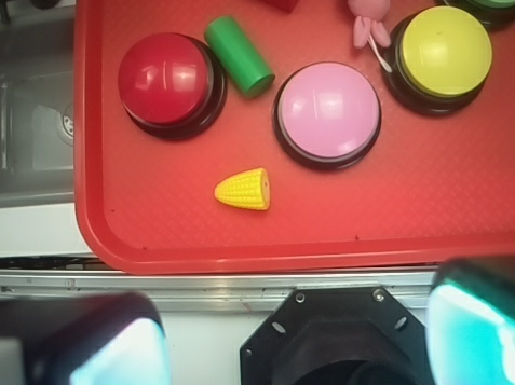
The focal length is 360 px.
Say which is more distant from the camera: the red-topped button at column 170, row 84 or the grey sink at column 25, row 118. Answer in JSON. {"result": "grey sink"}
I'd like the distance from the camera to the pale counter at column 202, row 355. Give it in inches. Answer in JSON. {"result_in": 11.3}
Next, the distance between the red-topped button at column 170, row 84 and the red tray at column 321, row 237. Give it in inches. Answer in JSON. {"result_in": 6.6}
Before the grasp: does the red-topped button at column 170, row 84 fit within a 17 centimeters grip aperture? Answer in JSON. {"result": true}
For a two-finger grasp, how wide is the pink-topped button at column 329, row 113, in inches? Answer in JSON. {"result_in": 3.3}
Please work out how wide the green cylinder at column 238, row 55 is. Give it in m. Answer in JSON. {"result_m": 0.029}
